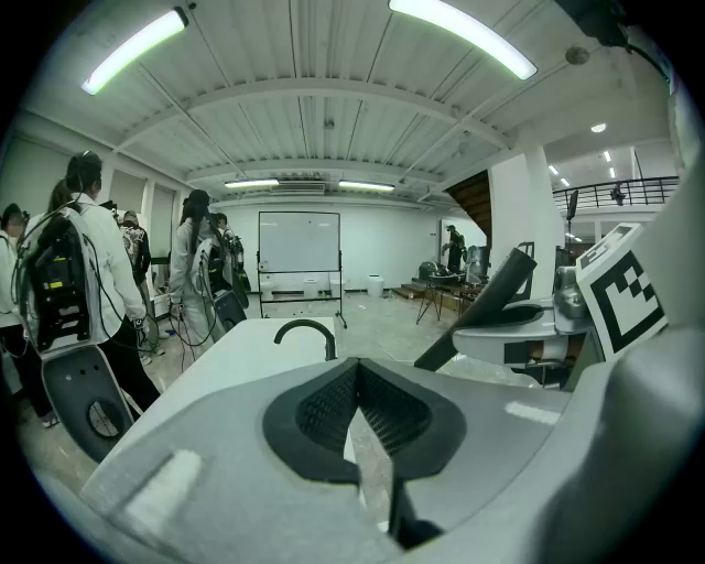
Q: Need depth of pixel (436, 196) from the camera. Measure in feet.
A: 13.1
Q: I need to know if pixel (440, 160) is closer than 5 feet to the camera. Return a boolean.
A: False
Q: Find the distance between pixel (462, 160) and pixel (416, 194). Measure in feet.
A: 5.8
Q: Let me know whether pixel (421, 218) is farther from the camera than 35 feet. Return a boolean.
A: False
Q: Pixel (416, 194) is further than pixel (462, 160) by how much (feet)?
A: 5.8
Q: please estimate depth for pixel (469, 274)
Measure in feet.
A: 5.5
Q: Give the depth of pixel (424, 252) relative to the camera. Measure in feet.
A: 15.2
